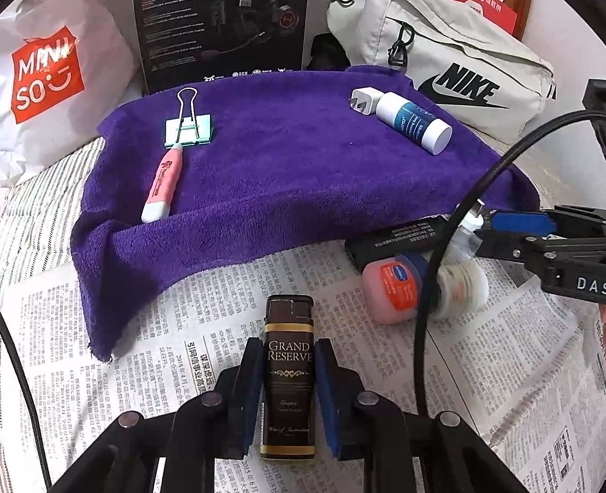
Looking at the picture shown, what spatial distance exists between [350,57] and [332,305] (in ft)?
1.262

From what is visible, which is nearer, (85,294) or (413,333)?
(85,294)

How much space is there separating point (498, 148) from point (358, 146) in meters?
0.263

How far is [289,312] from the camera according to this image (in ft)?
0.406

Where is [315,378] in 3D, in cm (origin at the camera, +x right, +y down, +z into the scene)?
(0.6, 5.6, 10.7)

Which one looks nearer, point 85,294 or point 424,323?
point 85,294

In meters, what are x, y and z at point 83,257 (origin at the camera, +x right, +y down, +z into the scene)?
(-0.096, 0.002, 0.091)

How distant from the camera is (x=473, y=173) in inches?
6.71

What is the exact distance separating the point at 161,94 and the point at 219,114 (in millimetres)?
68

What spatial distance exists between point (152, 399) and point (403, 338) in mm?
131

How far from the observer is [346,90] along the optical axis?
0.940 ft

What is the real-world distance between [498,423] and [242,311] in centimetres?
15.9

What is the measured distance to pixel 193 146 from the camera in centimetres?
21.1

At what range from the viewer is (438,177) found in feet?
0.518

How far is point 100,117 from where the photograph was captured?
0.730 ft

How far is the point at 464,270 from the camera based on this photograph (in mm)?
127

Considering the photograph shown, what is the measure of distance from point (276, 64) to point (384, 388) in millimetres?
382

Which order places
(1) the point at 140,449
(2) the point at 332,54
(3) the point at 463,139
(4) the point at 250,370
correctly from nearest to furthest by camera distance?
(1) the point at 140,449, (4) the point at 250,370, (3) the point at 463,139, (2) the point at 332,54

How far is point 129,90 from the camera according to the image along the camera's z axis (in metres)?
0.248

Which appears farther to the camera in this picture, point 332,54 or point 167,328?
point 332,54

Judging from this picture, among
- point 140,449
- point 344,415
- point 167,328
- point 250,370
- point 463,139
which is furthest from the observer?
point 463,139

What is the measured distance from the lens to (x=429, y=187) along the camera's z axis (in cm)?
15.7

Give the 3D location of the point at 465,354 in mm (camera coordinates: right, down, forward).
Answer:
(94, 58, 126)
